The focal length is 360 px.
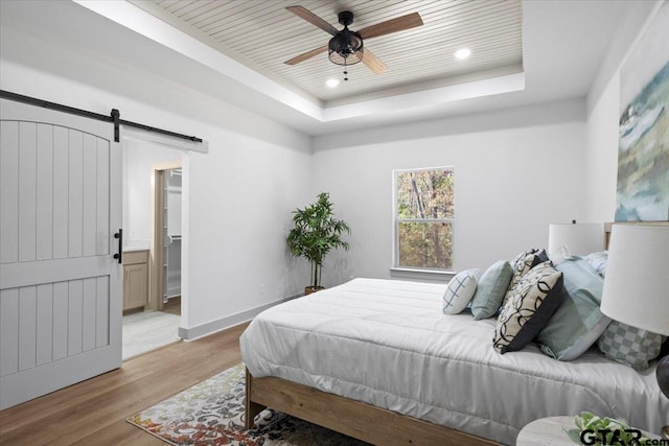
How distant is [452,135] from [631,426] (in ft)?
12.6

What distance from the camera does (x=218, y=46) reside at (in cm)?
334

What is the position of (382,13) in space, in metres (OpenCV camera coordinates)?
(0.38, -1.66, 2.86)

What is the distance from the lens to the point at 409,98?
4312 millimetres

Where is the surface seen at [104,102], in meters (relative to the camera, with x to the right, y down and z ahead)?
(-1.90, -0.99, 2.98)

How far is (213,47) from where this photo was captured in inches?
130

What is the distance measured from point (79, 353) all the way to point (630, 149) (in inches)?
160

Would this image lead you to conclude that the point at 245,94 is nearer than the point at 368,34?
No

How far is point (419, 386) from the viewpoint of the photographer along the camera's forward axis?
165 centimetres

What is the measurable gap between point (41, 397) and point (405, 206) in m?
4.25

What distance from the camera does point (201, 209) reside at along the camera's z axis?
387 centimetres

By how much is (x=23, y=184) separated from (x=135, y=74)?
4.38ft

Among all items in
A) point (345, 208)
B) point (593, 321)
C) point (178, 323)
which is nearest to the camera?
point (593, 321)

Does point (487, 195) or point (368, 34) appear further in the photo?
point (487, 195)

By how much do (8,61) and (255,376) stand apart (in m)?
2.67

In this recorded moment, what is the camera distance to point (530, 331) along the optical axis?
159 centimetres

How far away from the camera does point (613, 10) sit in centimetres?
236

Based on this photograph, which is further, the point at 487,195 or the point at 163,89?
the point at 487,195

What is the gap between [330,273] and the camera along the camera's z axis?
5512mm

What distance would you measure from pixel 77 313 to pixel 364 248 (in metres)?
3.47

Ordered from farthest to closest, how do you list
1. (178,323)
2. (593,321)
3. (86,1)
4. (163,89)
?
(178,323) → (163,89) → (86,1) → (593,321)

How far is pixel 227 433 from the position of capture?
2088 mm

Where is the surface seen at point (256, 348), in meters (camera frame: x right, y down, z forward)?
(-0.46, 0.74, 2.12)
